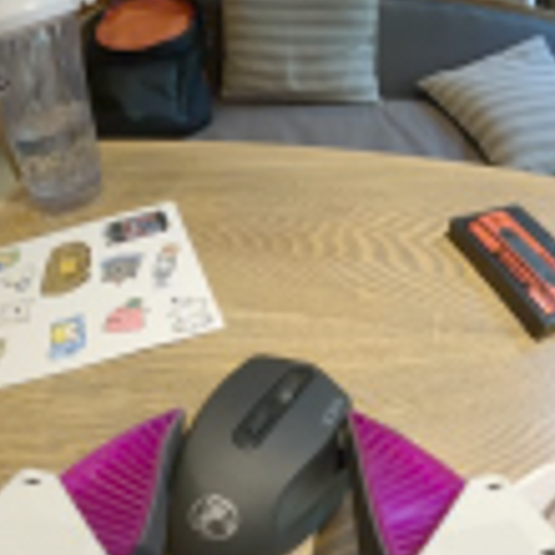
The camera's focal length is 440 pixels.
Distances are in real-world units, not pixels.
the spot at (391,264)–the spot at (274,512) distance: 22.5 cm.
more distant: the spot at (401,47) or the spot at (274,512): The spot at (401,47).
the spot at (169,58) depth (from camera): 99.7 cm.
depth at the spot at (365,12): 104.0 cm.
more distant of the spot at (391,264) / the spot at (58,436): The spot at (391,264).
the spot at (350,78) to the spot at (169,58) dist: 49.1 cm.
